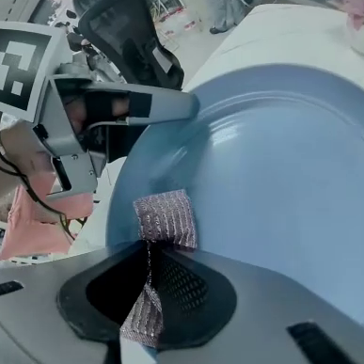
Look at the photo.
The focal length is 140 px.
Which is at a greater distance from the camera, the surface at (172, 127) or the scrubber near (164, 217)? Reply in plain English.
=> The surface at (172, 127) is further away.
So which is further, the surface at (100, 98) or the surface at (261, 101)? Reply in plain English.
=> The surface at (261, 101) sits farther back.
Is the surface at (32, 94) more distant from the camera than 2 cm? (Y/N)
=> Y
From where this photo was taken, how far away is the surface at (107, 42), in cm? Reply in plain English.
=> Close to 40.3 cm.
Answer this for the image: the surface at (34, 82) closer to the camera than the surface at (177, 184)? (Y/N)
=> Y
